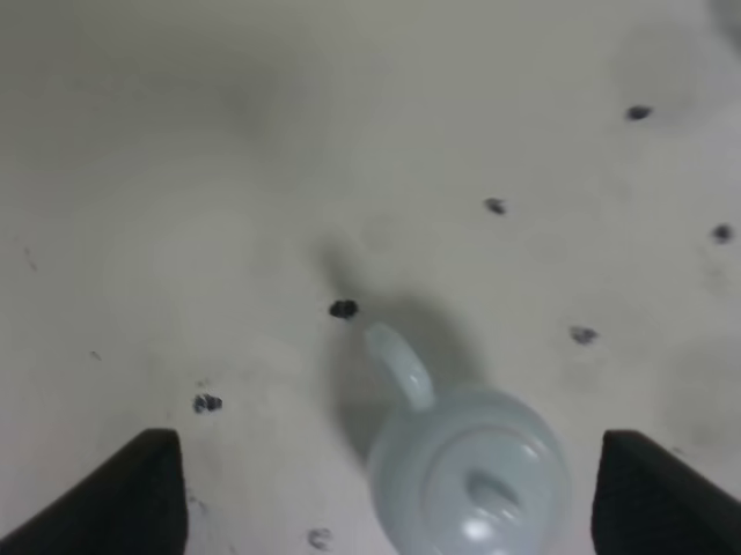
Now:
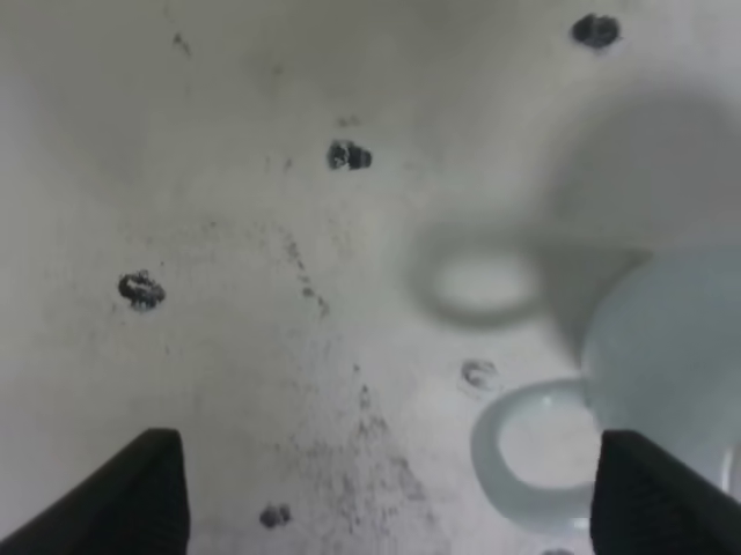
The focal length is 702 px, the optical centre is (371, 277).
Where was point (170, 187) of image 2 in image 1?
[94, 432]
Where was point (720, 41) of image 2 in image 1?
[415, 295]
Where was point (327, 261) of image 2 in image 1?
[198, 464]
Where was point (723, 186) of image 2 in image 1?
[441, 377]
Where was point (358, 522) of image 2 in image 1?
out of view
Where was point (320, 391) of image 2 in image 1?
out of view
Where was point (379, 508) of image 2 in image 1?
out of view
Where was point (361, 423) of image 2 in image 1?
out of view
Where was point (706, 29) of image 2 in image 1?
[405, 291]
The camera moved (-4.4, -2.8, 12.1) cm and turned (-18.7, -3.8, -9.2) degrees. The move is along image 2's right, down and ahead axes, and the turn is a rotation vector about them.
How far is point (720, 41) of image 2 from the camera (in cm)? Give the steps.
Match in image 1: (415, 295)
Lens distortion: small
Without the rotation = (415, 295) rotated by (18.7, 3.8, 9.2) degrees = (481, 71)
Parallax in x = 481 - 720 = -239 px
Pixels from centre = 481 - 371 = 110 px
Depth = (focal length * move right - pixels from centre * move ahead) / parallax = (702 * (-4.4) - 110 * 12.1) / (-239) = (-3088.8 - 1331) / (-239) = -4419.8 / (-239) = 18.5 cm
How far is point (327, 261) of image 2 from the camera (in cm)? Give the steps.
Match in image 1: (198, 464)
Lens distortion: small
Without the rotation = (198, 464) rotated by (18.7, 3.8, 9.2) degrees = (242, 205)
Parallax in x = 242 - 327 = -85 px
Pixels from centre = 242 - 371 = -129 px
Depth = (focal length * move right - pixels from centre * move ahead) / parallax = (702 * (-4.4) - (-129) * 12.1) / (-85) = (-3088.8 - (-1560.9)) / (-85) = -1527.9 / (-85) = 18.0 cm
